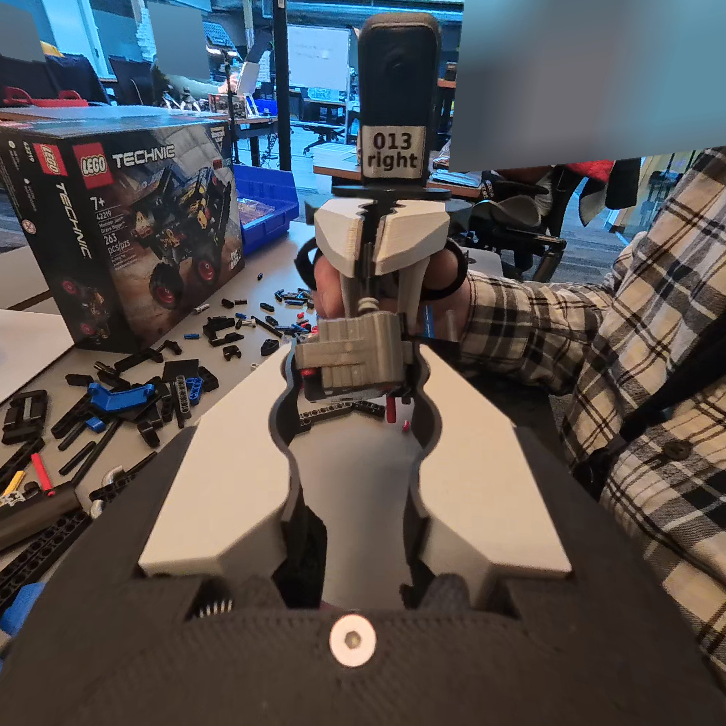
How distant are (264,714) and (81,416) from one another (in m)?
0.34

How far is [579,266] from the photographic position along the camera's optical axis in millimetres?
2970

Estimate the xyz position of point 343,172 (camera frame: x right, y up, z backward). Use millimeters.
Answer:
(-90, 841, -1701)

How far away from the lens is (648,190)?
3.64 meters

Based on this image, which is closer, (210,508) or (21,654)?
(21,654)

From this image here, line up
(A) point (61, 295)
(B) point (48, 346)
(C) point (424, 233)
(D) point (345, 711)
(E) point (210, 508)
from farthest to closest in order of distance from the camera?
(B) point (48, 346), (A) point (61, 295), (C) point (424, 233), (E) point (210, 508), (D) point (345, 711)

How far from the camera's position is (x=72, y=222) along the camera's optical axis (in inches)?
12.04

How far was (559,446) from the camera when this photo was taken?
11.91 inches

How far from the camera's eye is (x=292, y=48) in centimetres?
493.9

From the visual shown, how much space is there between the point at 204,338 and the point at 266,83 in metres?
5.82

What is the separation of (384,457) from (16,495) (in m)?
0.26

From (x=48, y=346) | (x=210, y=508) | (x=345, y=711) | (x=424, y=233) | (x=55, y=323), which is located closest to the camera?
(x=345, y=711)

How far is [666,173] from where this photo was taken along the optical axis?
3.54 metres

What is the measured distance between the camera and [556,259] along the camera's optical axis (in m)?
0.63

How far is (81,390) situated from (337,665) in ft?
1.26

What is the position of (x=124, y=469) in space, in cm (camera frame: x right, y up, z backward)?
(-17.8, -8.0, -26.4)

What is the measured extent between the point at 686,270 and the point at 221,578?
1.009 feet

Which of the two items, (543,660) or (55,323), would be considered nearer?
(543,660)

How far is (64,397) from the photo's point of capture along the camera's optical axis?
31.9 centimetres

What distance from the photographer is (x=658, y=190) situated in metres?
3.57

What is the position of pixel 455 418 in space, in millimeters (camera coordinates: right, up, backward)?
(24, -15, -95)

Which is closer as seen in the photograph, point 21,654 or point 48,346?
point 21,654

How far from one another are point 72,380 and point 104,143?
204mm
